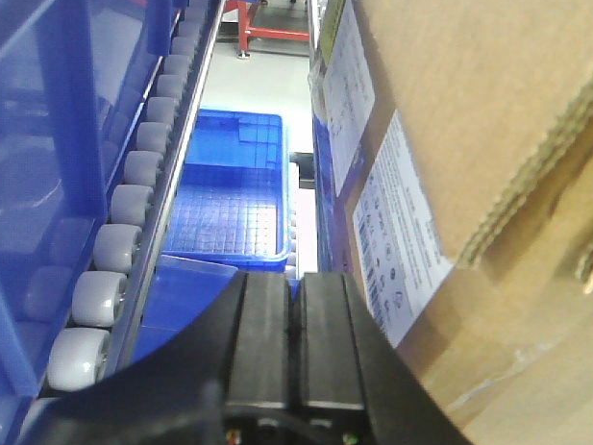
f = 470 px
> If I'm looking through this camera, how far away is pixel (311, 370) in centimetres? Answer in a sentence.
It's 7.7 centimeters away.
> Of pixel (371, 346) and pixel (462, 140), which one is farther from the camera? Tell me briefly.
Pixel (462, 140), by depth.
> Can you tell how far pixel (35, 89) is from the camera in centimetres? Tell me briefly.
Around 18.0 centimeters.
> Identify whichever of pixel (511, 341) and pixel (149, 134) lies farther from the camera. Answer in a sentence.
I think pixel (149, 134).
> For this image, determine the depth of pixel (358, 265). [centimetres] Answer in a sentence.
I'd estimate 22.5 centimeters.
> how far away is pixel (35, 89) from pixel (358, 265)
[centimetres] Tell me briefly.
Straight line: 15.6 centimeters.
